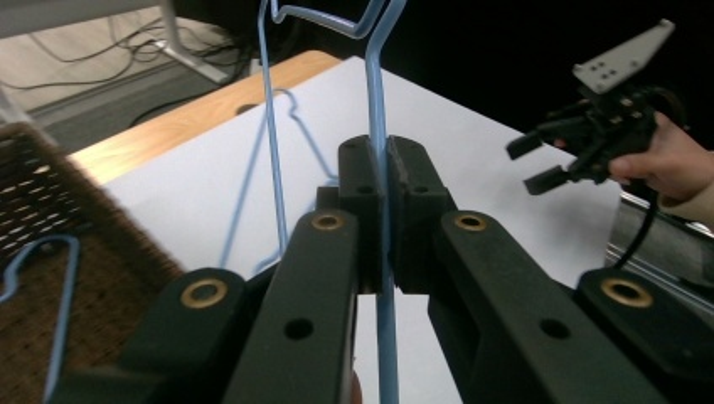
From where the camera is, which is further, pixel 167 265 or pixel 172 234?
pixel 172 234

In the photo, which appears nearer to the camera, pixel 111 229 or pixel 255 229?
pixel 111 229

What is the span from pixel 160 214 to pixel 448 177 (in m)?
0.35

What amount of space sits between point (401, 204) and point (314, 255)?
28mm

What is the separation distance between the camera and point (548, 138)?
1.399 ft

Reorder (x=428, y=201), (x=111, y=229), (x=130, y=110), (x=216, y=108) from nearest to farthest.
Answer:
(x=428, y=201), (x=111, y=229), (x=216, y=108), (x=130, y=110)

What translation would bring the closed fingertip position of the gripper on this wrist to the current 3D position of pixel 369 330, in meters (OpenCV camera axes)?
(0.007, 0.121, 0.221)

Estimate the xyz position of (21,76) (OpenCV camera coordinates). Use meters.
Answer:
(-1.488, -0.557, 1.609)

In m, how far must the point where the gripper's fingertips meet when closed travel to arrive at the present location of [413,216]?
0.02

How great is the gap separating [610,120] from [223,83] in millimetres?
1731

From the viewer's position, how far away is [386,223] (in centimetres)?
10.0

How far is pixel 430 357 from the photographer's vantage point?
320 millimetres

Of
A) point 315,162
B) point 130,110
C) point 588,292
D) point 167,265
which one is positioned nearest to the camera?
point 588,292

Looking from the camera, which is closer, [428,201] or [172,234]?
[428,201]

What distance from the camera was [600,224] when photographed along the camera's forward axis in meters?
0.46

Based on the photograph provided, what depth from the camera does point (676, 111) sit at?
369 mm

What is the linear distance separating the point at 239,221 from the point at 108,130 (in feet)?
4.59

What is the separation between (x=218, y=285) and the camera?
65 mm

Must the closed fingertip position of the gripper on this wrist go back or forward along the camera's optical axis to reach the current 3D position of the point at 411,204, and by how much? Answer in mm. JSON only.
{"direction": "back", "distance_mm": 22}

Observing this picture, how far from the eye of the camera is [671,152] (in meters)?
0.36

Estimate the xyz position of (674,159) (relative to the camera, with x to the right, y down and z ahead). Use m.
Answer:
(0.314, -0.043, 0.359)

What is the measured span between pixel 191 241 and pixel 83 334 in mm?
115

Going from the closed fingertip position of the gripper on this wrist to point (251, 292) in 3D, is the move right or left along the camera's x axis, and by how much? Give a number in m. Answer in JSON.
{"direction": "left", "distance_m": 0.024}

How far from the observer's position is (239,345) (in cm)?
6.1

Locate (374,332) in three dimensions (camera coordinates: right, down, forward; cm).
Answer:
(1.6, 11.7, 32.8)

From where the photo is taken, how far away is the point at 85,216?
34.9cm

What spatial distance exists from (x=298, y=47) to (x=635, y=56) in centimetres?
152.4
